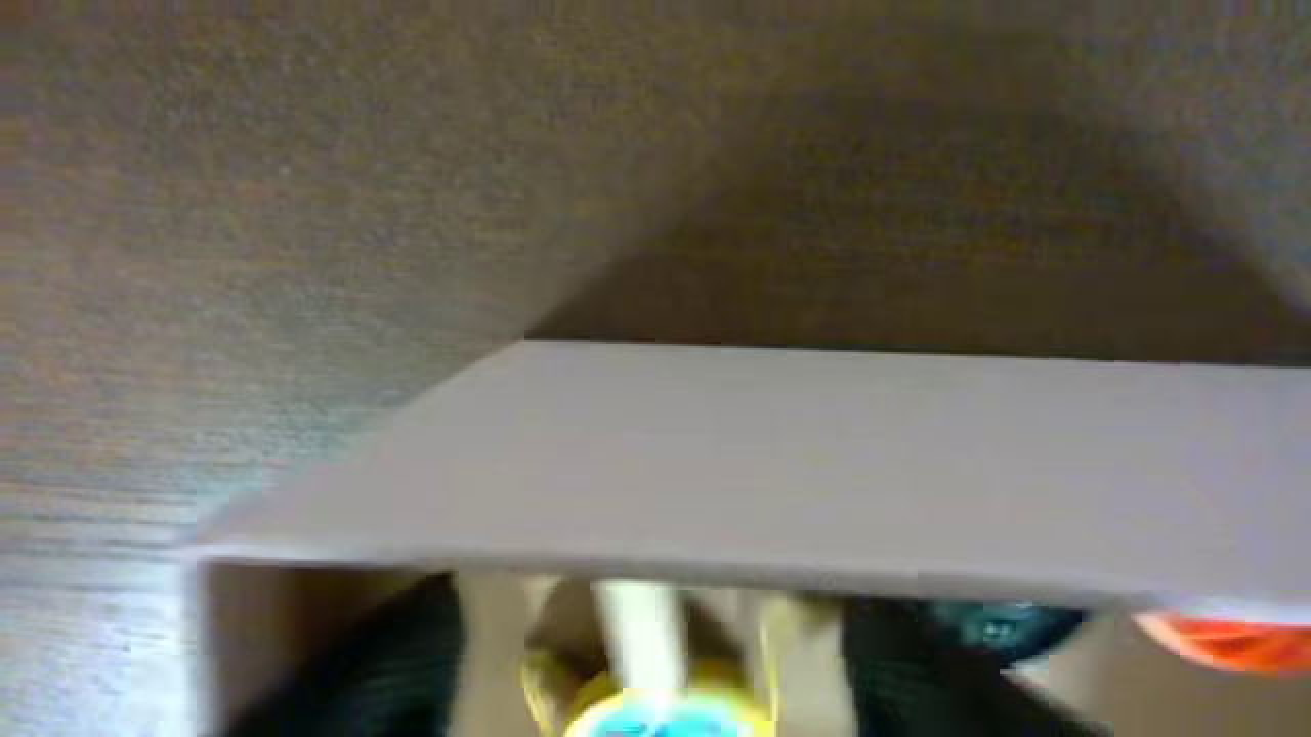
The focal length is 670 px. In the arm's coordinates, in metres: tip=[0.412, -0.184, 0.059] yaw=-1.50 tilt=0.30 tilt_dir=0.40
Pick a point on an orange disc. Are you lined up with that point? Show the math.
Orange disc: at (1232, 645)
Going straight down, the gripper lands at: (681, 463)
Gap right in the image: about 0.112 m
Gap up in the image: about -0.027 m
Image right, in the arm's axes = (cos(yaw), sin(yaw)) = (cos(-1.50), sin(-1.50)) = (0.071, -0.997)
Image up, in the arm's axes = (-sin(yaw), cos(yaw)) = (0.997, 0.071)
Move = gap right * image right + gap up * image up = 0.112 * (0.071, -0.997) + (-0.027) * (0.997, 0.071) = (-0.019, -0.114) m
Target = tip + move = (0.412, -0.184) + (-0.019, -0.114) = (0.393, -0.298) m
Distance to move = sqrt((-0.019)^2 + (-0.114)^2) = 0.116 m
Lined up (within 0.02 m)? 0.116 >= 0.02, so no
